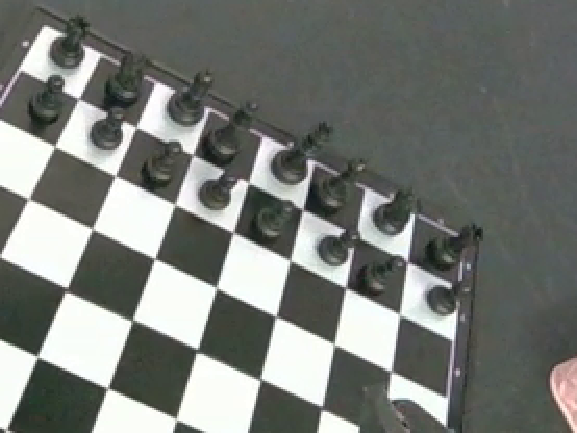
What's the distance from my viewpoint to the spot at (167, 357)?
Answer:
Looking through the camera, the spot at (167, 357) is about 0.350 meters away.
What's the depth to the spot at (355, 234)?
Answer:
Relative to the camera, the spot at (355, 234) sits at a depth of 0.403 meters.
Give an estimate of the distance between the spot at (448, 242) and the spot at (101, 161).
Answer:
The spot at (448, 242) and the spot at (101, 161) are 0.190 meters apart.
The spot at (51, 265) or the spot at (530, 113): which one is farther away from the camera?
Answer:
In terms of distance to the camera, between the spot at (51, 265) and the spot at (530, 113) the larger belongs to the spot at (530, 113).
Please give distance of the spot at (530, 113) from the spot at (167, 357).
Answer:
In the real scene, the spot at (530, 113) and the spot at (167, 357) are separated by 0.335 meters, point to point.
Please report the distance between the lens and the spot at (255, 71).
Answer:
In this image, the depth of the spot at (255, 71) is roughly 0.472 meters.
Do you think the spot at (101, 161) or the spot at (448, 242) is closer to the camera?
Answer:
Between the spot at (101, 161) and the spot at (448, 242), the one closer to the camera is the spot at (101, 161).
